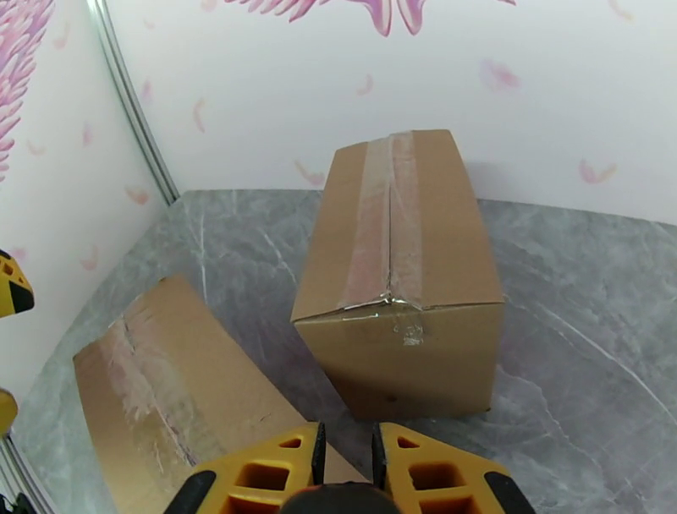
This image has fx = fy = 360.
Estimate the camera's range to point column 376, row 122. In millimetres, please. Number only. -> 521
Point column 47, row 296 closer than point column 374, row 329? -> No.
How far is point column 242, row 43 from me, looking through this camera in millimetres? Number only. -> 491
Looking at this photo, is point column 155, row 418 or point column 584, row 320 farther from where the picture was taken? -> point column 584, row 320
